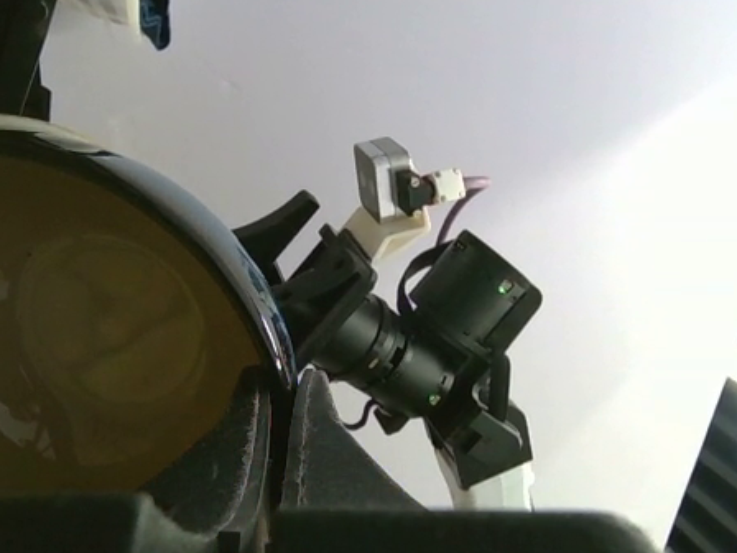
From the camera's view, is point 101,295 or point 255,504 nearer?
point 255,504

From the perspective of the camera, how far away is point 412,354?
0.41 meters

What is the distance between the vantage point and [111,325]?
15.7 centimetres

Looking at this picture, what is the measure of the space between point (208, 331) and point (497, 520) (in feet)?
0.43

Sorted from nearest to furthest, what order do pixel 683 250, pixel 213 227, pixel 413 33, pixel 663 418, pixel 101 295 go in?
pixel 213 227 < pixel 101 295 < pixel 413 33 < pixel 683 250 < pixel 663 418

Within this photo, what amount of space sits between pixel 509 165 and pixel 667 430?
51.9 centimetres

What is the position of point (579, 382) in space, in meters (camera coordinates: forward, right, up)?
(0.923, 0.295, -0.150)

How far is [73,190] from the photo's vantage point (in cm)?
13.7

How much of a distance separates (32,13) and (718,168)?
33.80 inches

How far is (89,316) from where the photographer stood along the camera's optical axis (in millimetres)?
157

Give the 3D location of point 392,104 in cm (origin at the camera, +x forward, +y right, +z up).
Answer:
(71.5, 2.5, 18.7)

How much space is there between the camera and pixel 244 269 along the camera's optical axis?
0.13m

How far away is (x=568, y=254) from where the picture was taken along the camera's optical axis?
2.773ft

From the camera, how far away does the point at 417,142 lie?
737 millimetres

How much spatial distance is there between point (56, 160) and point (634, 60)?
791 mm

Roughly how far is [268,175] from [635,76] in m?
0.45

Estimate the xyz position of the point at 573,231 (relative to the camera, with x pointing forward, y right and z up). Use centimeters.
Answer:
(83.6, 25.6, 5.6)

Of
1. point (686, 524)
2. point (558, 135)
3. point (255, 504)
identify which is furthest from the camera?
point (686, 524)

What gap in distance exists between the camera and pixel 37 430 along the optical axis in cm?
16.0

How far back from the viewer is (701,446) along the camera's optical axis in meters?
1.06

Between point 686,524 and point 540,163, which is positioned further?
point 686,524

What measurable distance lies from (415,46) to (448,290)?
1.238 feet

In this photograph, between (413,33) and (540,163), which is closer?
(413,33)
